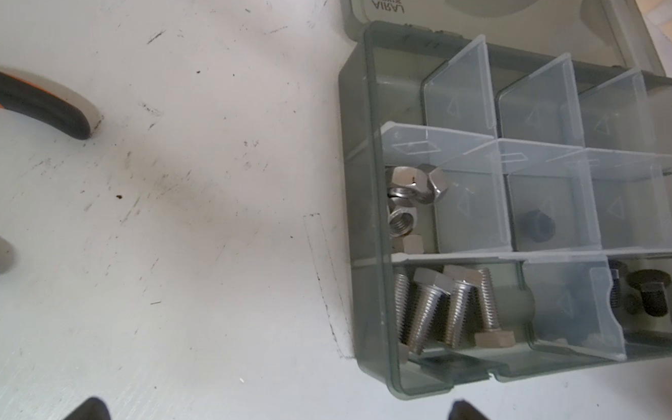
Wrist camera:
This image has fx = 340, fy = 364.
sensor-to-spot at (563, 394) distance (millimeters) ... 284
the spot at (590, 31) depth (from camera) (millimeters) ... 373
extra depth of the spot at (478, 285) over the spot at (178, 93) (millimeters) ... 41
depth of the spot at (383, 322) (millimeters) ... 181
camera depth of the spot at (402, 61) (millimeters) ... 250
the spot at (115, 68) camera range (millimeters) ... 186
